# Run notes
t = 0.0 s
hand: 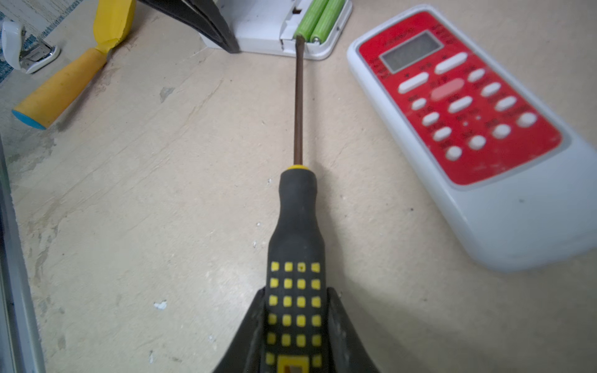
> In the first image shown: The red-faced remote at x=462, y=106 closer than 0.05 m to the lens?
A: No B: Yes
A
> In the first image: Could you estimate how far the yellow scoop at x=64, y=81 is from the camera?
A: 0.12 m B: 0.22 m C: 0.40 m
B
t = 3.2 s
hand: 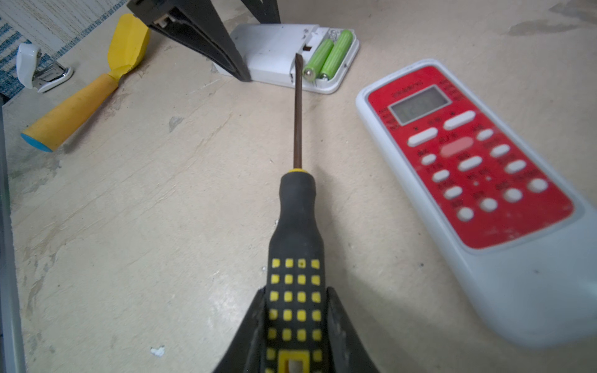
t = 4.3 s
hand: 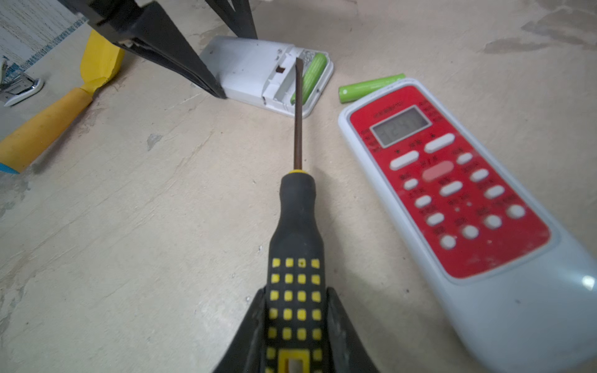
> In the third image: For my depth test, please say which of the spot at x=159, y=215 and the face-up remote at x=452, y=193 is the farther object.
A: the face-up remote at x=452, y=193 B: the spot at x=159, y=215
B
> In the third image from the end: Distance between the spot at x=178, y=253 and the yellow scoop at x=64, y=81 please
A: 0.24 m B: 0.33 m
A
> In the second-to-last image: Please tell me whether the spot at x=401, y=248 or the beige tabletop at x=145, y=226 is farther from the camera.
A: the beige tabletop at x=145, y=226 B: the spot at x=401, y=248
A
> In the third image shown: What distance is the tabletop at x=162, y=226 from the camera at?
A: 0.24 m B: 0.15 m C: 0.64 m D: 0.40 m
B
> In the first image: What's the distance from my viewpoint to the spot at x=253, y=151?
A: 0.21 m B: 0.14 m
B
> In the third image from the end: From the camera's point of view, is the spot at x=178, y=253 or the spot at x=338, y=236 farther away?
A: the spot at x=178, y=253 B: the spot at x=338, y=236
A
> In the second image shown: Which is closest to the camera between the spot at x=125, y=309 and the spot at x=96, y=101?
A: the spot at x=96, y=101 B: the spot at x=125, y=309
B
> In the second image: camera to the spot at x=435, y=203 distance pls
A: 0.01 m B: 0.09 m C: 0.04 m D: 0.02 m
B
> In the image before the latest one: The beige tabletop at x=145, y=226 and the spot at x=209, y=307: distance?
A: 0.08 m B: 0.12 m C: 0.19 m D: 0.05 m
A
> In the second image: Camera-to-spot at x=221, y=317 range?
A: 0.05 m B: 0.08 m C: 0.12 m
C
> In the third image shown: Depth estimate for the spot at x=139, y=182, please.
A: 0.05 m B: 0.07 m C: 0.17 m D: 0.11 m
C
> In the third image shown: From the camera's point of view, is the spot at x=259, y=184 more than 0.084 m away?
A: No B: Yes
B
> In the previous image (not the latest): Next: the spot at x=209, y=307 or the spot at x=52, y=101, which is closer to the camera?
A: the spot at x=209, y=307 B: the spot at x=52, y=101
A
